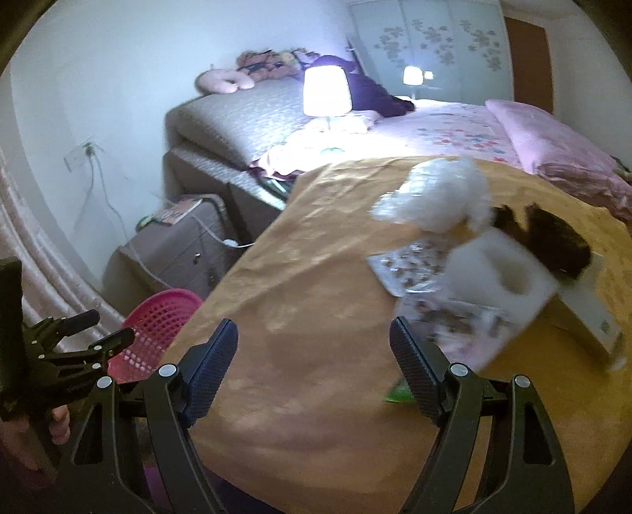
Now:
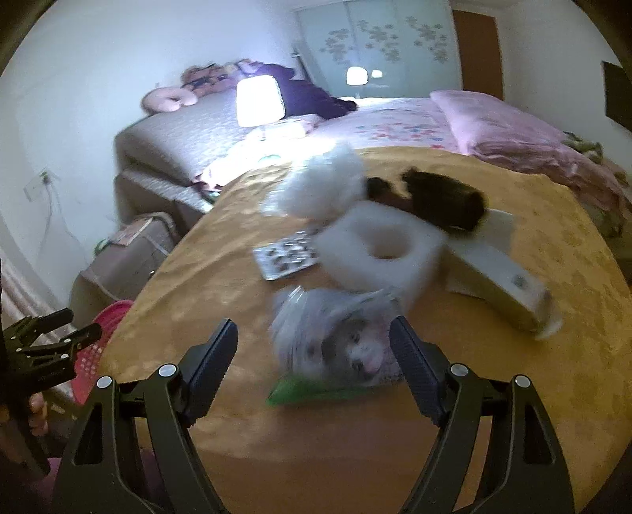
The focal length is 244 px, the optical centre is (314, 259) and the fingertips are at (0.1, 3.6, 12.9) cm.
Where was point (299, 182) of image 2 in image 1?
[432, 192]
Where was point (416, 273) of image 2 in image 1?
[538, 311]
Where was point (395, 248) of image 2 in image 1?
[518, 283]
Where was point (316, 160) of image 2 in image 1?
[446, 171]
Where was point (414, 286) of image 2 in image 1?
[530, 321]
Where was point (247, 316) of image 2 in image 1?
[371, 334]
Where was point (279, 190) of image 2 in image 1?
[402, 196]
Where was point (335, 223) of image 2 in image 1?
[465, 245]
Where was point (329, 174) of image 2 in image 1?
[463, 189]
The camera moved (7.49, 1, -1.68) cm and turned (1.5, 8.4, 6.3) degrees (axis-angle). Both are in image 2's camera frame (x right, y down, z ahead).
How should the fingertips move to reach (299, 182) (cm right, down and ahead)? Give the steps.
Match in image 1: (432, 192)
Lens distortion: too large to triangulate
Depth by eye: about 20.3 cm
Right of the camera: about -1.3 cm
Down from the camera: about -6.7 cm
From the fingertips = (right, down, depth) - fingertips = (-1.3, -6.7, 20.3) - (0.1, 3.6, 12.9) = (-1.4, -10.3, 7.4) cm
Between the fingers? no
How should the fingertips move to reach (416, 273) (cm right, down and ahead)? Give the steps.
Match in image 1: (538, 311)
Lens distortion: too large to triangulate
Depth by eye: about 13.8 cm
Right of the camera: about 6.2 cm
Down from the camera: about 0.8 cm
From the fingertips = (right, down, depth) - fingertips = (6.2, 0.8, 13.8) - (0.1, 3.6, 12.9) = (6.1, -2.8, 0.9) cm
Between the fingers? no
